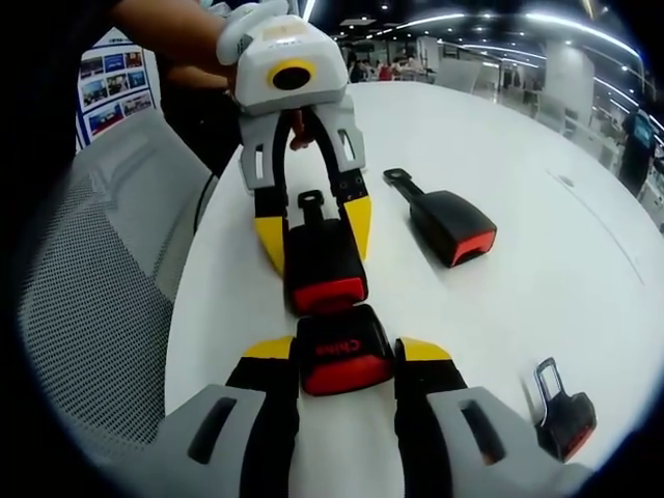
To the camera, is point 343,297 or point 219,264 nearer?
point 343,297

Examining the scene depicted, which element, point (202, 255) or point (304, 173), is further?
point (304, 173)

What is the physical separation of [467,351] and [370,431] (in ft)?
0.253

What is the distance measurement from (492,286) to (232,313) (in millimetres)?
205

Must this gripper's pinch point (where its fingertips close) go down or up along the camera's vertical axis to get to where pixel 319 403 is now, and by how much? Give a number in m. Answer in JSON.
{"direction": "down", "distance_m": 0.030}

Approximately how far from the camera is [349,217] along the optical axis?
16.6 centimetres

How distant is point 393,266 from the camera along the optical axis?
170 millimetres

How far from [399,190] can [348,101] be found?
12.7 cm

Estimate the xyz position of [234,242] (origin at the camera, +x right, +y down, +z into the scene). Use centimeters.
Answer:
(-11.0, -0.4, 21.4)

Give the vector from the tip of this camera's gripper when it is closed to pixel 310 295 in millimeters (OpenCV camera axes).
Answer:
(-21, -31, 7)

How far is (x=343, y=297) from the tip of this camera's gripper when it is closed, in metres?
0.031

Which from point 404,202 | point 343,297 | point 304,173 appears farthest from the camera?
point 304,173

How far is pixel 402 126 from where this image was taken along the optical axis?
434 mm

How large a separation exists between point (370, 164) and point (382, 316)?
0.230 m

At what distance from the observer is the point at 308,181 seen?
28.4cm

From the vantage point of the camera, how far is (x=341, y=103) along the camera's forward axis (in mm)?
139

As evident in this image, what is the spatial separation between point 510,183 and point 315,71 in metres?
0.304

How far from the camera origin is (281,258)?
166 mm

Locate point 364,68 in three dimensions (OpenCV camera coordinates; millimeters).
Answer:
(584, -4046, 3812)

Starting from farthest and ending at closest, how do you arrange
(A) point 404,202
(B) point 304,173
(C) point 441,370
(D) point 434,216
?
(B) point 304,173 > (A) point 404,202 > (D) point 434,216 > (C) point 441,370

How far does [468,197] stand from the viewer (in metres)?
0.223

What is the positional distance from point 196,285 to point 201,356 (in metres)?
0.075

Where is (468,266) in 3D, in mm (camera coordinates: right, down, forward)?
(107, 17, 159)

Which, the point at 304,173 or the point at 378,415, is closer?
the point at 378,415

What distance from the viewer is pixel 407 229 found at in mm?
197

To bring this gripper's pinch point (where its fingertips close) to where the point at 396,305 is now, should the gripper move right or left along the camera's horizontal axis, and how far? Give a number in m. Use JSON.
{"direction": "right", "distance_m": 0.036}

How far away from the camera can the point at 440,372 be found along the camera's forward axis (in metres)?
0.070
